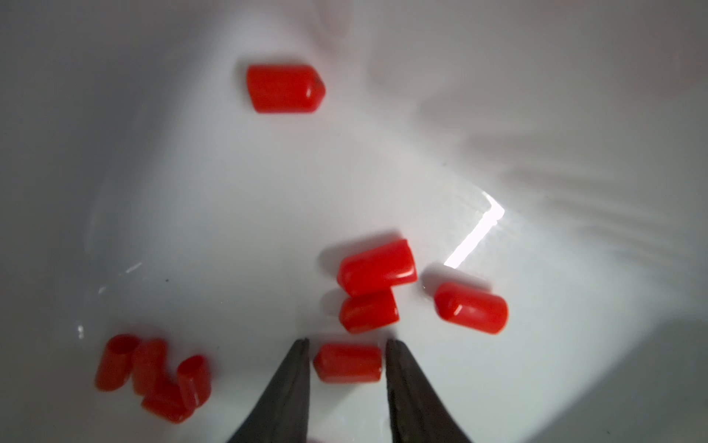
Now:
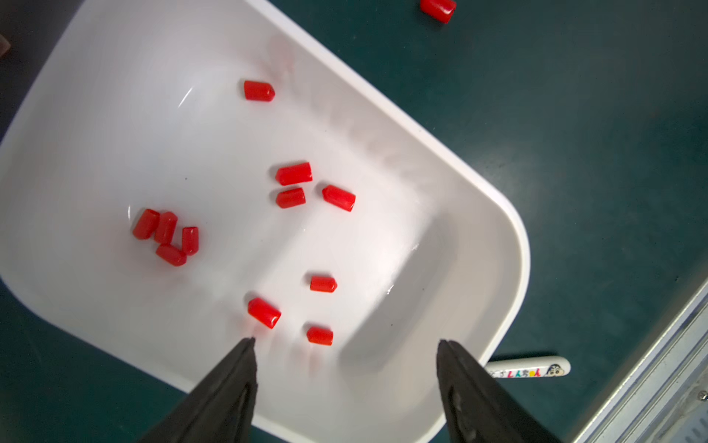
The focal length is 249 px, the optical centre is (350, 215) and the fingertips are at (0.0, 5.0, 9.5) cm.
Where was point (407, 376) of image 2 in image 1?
out of view
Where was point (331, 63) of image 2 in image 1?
out of view
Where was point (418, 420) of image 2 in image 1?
out of view
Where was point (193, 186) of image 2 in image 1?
[181, 295]
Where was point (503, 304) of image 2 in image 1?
out of view
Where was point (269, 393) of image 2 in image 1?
out of view
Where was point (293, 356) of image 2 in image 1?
out of view
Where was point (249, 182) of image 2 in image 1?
[283, 283]
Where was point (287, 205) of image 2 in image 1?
[363, 328]
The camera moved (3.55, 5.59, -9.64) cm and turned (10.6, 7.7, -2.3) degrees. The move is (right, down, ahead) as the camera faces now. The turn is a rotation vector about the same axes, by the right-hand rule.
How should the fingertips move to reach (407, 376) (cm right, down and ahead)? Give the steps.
Same point in image 1: out of view, so can't triangulate
Depth by eye: about 19.0 cm
Right of the camera: about 4.4 cm
Down from the camera: about 11.6 cm
From the fingertips = (right, down, depth) - fingertips = (4.4, 11.6, 19.0) - (0.0, 5.0, 9.5) = (4.4, 6.6, 9.5) cm
If I closed now, would that point be between the fingertips? no
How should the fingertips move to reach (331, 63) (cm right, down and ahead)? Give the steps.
Same point in image 1: out of view, so can't triangulate
Depth by eye: about 11.0 cm
Right of the camera: about -0.8 cm
Down from the camera: about -6.3 cm
From the fingertips = (right, down, depth) - fingertips = (-0.8, -6.3, 11.0) - (0.0, 5.0, 9.5) = (-0.8, -11.3, 1.5) cm
If I closed now, would that point be between the fingertips? no
